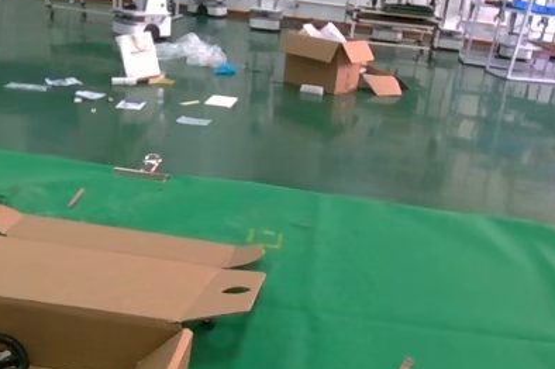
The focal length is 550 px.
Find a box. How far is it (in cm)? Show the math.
Location: (327, 64)
Endpoints: (285, 59), (361, 69)
Apparent span = sqrt((361 - 285)**2 + (69 - 59)**2) = 77 px
Actual span ~ 57.1 cm
Distance from the camera = focal length * actual span / apparent span = 550 * 57.1 / 77 = 407.9 cm
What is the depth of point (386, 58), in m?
5.200
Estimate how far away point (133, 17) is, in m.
4.841
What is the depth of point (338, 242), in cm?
62.3
